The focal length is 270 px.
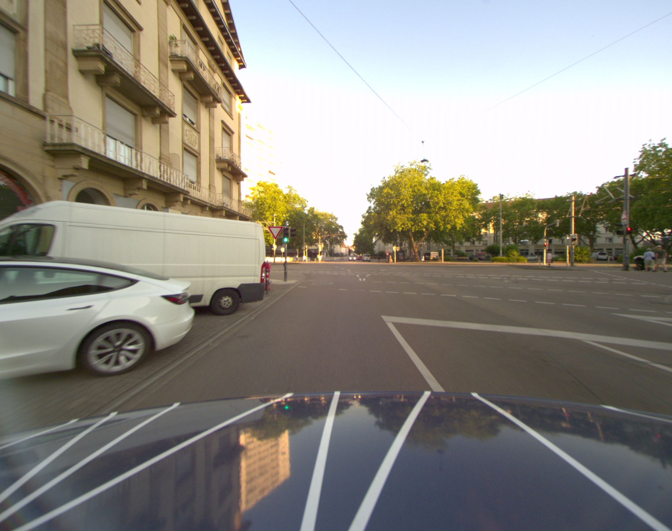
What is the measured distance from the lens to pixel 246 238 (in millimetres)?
6756

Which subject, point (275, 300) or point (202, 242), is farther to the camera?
point (275, 300)

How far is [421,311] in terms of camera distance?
7.68 m

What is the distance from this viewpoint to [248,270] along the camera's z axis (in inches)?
269

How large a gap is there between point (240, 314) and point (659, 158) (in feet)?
234

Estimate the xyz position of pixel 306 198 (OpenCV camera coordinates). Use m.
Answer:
(-8.00, -18.54, 73.15)

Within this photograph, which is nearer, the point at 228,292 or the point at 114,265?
the point at 114,265

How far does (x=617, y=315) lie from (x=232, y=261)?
1055 cm

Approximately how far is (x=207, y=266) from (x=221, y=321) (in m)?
1.36

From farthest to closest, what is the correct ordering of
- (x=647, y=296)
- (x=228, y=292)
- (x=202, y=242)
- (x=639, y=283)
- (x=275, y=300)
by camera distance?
(x=639, y=283)
(x=647, y=296)
(x=275, y=300)
(x=228, y=292)
(x=202, y=242)

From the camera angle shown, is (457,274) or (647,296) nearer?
(647,296)

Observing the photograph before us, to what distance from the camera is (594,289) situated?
40.6 feet

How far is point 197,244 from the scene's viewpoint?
240 inches

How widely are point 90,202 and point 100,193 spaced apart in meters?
0.88

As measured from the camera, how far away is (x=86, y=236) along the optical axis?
4903 mm

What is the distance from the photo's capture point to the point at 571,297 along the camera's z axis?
10.3 meters

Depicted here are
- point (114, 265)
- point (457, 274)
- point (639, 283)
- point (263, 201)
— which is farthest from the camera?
point (263, 201)

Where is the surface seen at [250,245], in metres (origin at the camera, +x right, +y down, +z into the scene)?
(-2.19, -0.52, 6.83)

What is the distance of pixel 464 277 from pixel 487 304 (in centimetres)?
970

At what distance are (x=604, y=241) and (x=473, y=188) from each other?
206 feet

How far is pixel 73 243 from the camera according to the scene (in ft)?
15.7

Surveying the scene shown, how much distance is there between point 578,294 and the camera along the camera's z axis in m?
11.1

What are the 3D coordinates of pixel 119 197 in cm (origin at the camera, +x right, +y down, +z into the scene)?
(-868, -275, 1070)
